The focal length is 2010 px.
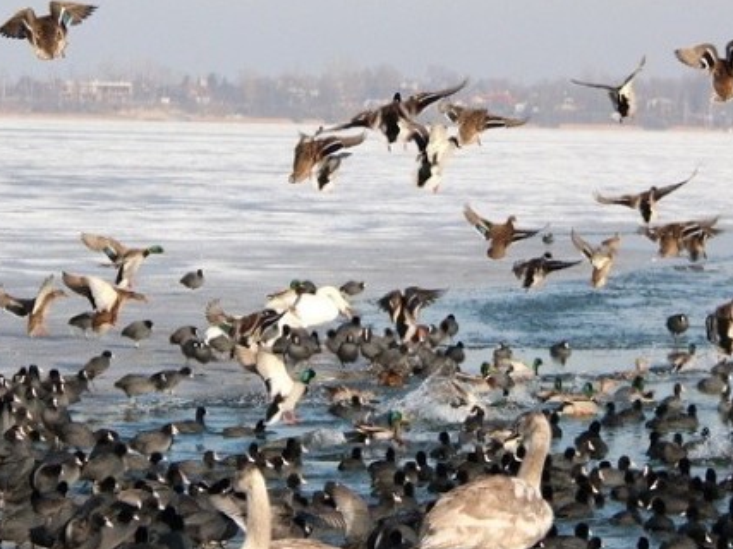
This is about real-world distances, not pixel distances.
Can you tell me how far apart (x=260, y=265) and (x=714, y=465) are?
48.2 ft

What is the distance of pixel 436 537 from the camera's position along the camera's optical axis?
10295 millimetres

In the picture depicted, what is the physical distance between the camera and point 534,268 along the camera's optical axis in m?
15.6

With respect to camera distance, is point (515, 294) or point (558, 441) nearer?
point (558, 441)

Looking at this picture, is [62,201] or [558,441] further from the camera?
[62,201]

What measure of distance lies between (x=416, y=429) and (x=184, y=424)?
6.72ft

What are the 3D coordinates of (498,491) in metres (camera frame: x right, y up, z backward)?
(0.69, -1.14, -10.50)

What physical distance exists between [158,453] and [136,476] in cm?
56

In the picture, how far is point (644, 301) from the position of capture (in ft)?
88.2

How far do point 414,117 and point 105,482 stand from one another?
295 cm

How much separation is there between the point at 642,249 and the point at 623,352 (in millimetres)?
14198

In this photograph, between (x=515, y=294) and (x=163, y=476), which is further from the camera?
(x=515, y=294)

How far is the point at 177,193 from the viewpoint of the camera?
4911 cm

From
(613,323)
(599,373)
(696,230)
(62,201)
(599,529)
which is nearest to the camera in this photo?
(599,529)

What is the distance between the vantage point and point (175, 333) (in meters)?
20.6

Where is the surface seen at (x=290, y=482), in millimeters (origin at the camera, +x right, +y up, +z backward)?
(-496, -1377, -13354)

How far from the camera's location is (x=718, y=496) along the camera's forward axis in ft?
44.4

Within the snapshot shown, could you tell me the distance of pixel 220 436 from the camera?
16439 mm

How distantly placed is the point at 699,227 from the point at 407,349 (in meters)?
5.27

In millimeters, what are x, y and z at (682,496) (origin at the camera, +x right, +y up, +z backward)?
(2065, -1456, -13076)

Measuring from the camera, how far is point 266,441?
1606 cm

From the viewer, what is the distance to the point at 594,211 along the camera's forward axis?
4425 centimetres

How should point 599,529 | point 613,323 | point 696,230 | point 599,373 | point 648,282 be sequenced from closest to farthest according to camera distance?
1. point 599,529
2. point 696,230
3. point 599,373
4. point 613,323
5. point 648,282
